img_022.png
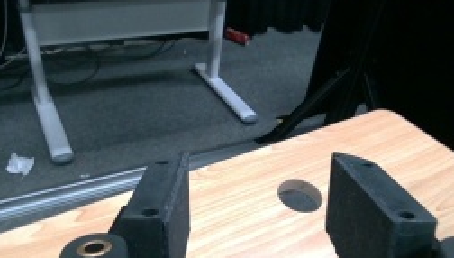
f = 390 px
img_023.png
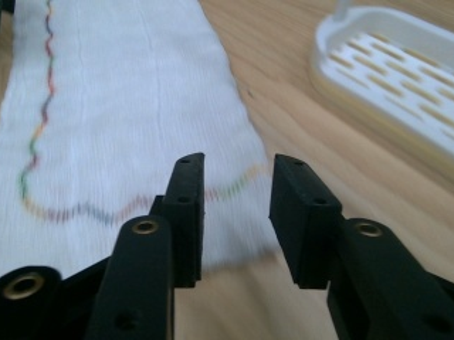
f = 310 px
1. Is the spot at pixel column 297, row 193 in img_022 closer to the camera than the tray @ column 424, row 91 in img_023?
no
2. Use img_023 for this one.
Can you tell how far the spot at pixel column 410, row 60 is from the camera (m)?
0.2
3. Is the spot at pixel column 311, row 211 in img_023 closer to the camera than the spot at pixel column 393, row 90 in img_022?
yes
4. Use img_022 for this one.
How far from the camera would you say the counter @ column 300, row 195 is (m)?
0.4
